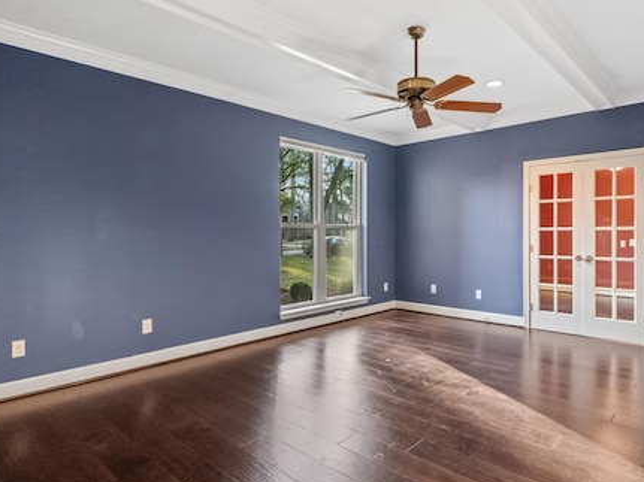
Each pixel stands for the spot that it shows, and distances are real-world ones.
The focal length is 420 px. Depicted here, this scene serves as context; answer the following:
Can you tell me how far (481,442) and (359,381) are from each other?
1.22 m

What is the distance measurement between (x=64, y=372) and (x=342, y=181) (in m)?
3.79

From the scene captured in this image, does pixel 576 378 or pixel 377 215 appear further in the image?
pixel 377 215

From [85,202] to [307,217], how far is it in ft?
8.22

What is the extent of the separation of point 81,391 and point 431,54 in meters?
3.83

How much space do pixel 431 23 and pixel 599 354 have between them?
11.3ft

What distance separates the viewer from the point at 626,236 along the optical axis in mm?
4280

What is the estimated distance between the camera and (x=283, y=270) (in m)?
5.18

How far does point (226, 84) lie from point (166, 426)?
3.18 meters

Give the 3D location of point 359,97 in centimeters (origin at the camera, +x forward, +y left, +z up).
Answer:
(461, -43, 159)

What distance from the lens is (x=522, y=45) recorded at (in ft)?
10.5

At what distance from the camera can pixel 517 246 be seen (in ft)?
16.7

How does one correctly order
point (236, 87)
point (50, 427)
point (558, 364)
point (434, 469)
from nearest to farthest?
point (434, 469) < point (50, 427) < point (558, 364) < point (236, 87)

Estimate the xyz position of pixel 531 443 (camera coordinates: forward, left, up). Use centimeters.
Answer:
(229, -119, -115)

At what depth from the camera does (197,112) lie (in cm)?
430

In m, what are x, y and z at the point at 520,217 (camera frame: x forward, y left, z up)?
(5.07, -2.52, 0.30)

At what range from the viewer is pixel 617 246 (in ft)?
14.1

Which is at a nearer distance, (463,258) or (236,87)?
(236,87)

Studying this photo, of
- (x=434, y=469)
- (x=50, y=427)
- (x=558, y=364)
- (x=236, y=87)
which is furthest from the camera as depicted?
(x=236, y=87)

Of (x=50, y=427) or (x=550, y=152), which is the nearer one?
(x=50, y=427)

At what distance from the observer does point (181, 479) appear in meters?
2.15

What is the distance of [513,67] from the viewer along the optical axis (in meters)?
3.64

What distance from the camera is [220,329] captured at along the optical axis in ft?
14.7
